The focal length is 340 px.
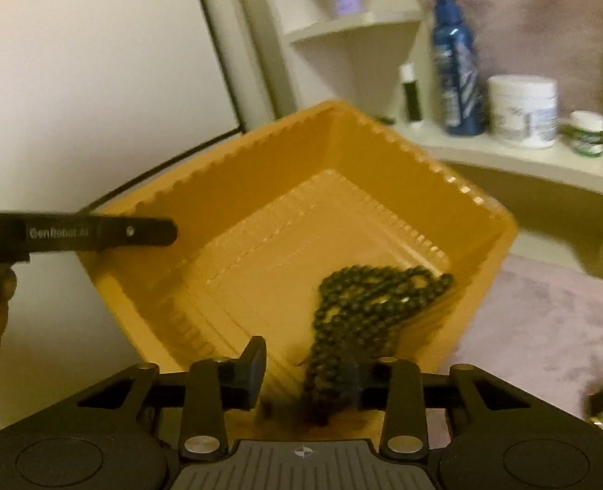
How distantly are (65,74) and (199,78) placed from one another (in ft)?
0.72

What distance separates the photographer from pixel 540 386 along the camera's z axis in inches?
6.65

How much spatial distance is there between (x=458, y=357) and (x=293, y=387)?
0.374 feet

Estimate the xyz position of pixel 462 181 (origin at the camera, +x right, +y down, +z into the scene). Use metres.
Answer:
(0.139, -0.056, 0.270)

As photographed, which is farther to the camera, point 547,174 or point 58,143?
point 58,143

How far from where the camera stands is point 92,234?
15.9cm

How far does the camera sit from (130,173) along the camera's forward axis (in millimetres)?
469

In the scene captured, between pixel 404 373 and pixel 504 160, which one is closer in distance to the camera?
pixel 404 373

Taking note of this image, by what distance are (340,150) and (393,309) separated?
16.5cm

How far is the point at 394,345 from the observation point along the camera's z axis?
0.711ft

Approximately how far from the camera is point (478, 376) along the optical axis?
76mm

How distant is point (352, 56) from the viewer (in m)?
0.40

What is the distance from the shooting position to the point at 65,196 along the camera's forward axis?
41.0 cm

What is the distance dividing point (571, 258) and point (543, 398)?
0.533 feet

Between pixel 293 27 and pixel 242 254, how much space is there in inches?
10.58

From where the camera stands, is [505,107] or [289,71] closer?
[505,107]

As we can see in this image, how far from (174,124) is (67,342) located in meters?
0.40

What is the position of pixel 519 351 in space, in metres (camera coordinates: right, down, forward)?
(0.152, 0.072, 0.196)

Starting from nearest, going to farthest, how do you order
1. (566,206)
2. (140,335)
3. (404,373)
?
(404,373), (140,335), (566,206)

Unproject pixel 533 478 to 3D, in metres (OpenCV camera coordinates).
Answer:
(0.039, 0.039, 0.037)

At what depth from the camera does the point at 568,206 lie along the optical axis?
279mm

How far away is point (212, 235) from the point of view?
10.57 inches

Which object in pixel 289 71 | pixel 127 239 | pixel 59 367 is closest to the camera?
pixel 127 239
